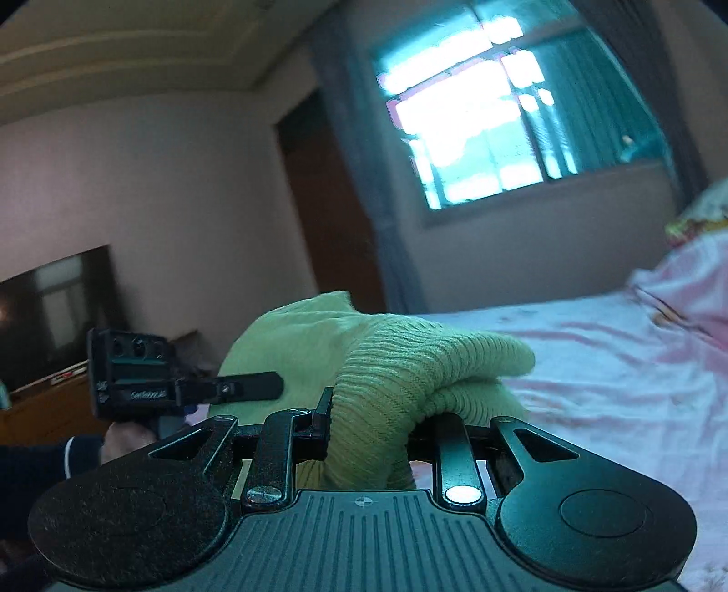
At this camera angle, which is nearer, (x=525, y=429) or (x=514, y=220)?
(x=525, y=429)

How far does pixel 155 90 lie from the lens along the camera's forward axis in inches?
83.57

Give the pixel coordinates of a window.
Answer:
(501, 123)

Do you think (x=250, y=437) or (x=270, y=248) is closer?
(x=250, y=437)

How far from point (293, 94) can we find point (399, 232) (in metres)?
1.671

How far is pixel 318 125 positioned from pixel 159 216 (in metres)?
1.443

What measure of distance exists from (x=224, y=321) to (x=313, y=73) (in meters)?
2.184

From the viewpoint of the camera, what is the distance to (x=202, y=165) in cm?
241.3

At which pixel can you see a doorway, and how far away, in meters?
(328, 219), 2.638 meters

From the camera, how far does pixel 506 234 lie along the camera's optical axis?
1.727m

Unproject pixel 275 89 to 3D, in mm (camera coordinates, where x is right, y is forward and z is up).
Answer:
(-805, 2633, 2129)

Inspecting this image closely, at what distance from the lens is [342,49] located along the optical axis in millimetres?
1920

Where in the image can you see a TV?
[55, 310]

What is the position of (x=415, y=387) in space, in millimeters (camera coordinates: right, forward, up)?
(14, 87, -19)

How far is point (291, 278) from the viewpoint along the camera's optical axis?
291.3 centimetres

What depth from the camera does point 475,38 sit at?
1.518m

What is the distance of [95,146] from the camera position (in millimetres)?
1808

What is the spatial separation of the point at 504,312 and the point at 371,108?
175.4 cm

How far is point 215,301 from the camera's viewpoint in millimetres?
2436
